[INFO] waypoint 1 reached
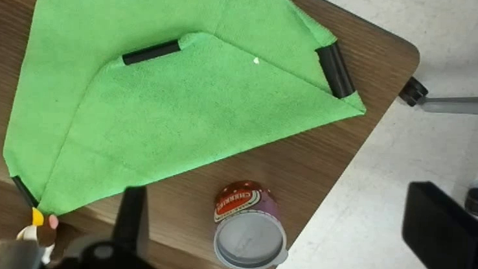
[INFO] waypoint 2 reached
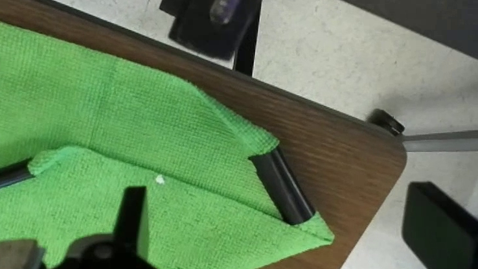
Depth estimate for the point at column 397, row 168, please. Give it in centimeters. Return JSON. {"estimate_cm": 27.8}
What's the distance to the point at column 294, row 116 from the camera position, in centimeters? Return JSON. {"estimate_cm": 25.8}
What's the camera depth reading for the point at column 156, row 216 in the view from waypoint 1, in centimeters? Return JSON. {"estimate_cm": 46.8}
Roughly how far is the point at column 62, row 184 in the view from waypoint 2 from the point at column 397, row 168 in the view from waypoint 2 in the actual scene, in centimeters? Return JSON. {"estimate_cm": 18.7}
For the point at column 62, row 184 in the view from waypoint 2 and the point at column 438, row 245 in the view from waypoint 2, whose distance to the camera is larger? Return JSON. {"estimate": "point at column 62, row 184 in the view from waypoint 2"}
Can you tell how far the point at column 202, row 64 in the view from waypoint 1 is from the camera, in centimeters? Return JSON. {"estimate_cm": 40.6}
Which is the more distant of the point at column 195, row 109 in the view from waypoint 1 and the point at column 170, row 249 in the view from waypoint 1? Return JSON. {"estimate": "point at column 170, row 249 in the view from waypoint 1"}
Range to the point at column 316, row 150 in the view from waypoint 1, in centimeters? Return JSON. {"estimate_cm": 44.6}
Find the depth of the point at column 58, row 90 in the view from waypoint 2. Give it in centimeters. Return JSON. {"estimate_cm": 23.2}
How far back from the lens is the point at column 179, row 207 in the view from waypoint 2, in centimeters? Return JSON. {"estimate_cm": 26.1}
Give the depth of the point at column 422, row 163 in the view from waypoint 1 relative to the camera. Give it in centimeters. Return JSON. {"estimate_cm": 116.6}
